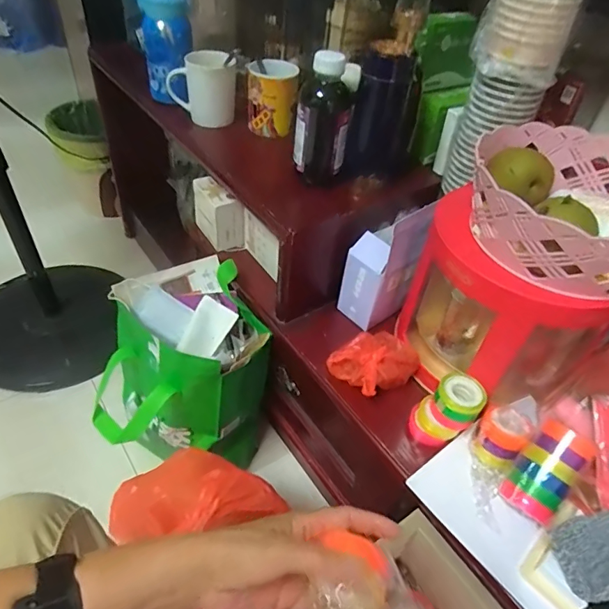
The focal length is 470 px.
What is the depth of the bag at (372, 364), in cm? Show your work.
Edge pixels: (326, 364), (419, 364)
Actual size ≈ 12.7 cm
Apparent size = 419 - 326 = 93 px
Depth = focal length × actual size / apparent size = 470 × 12.7 / 93 = 64.2 cm
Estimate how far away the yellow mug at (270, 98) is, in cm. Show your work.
Edge pixels: (273, 59), (273, 138)
Actual size ≈ 13.1 cm
Apparent size = 138 - 59 = 79 px
Depth = focal length × actual size / apparent size = 470 × 13.1 / 79 = 77.9 cm
